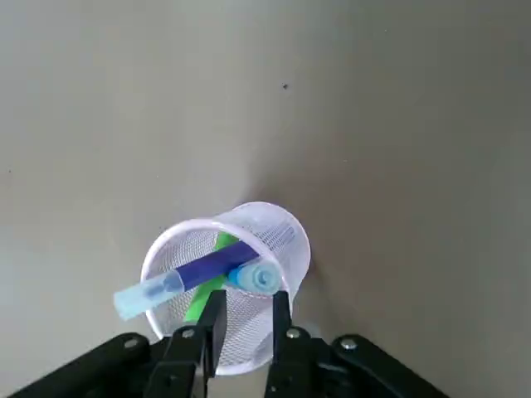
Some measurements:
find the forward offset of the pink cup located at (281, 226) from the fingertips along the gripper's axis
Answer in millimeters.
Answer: 69 millimeters
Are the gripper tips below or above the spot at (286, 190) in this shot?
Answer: below
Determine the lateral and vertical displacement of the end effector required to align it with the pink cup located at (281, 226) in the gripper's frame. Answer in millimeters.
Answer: right 17 millimeters, up 26 millimeters
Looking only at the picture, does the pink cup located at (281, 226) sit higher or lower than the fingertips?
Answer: higher
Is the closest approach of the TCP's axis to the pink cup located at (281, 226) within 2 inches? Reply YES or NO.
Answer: YES
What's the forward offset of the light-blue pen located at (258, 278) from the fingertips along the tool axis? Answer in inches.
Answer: 1.2 inches
